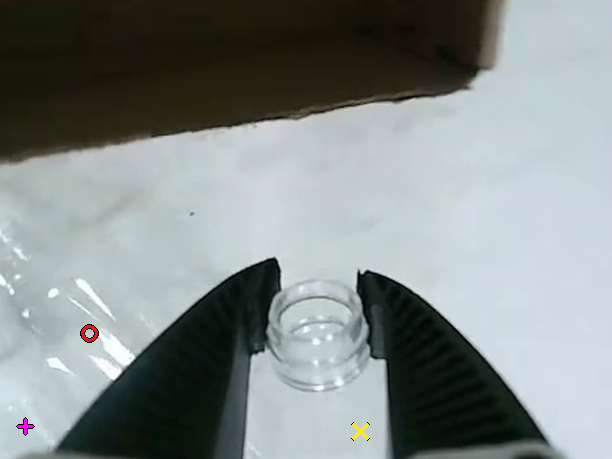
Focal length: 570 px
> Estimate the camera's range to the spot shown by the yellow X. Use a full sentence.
The range from the camera to the spot shown by the yellow X is 23 cm.
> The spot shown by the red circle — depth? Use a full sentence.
The photo places the spot shown by the red circle at a depth of 19 cm.
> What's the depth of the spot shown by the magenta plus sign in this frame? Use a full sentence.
The camera is separated from the spot shown by the magenta plus sign by 20 cm.
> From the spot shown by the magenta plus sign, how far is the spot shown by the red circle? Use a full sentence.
Measured in 3D, the distance from the spot shown by the magenta plus sign to the spot shown by the red circle is 4 cm.
